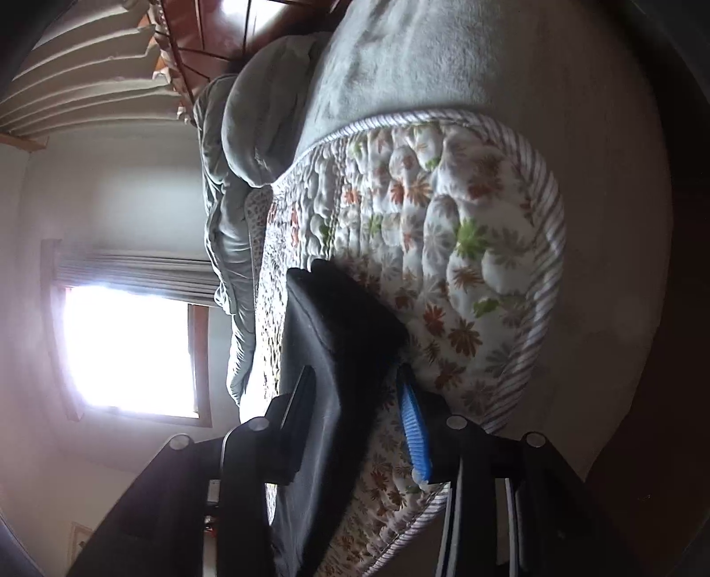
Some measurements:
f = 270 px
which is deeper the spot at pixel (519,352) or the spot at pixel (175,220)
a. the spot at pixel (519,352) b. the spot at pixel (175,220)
b
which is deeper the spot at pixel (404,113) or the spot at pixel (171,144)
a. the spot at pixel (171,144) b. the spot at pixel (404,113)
a
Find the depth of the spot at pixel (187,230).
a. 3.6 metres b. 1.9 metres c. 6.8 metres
b
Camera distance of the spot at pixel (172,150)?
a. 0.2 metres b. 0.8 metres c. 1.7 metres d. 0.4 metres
c
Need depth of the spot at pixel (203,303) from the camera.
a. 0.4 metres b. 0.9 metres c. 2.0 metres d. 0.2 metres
c
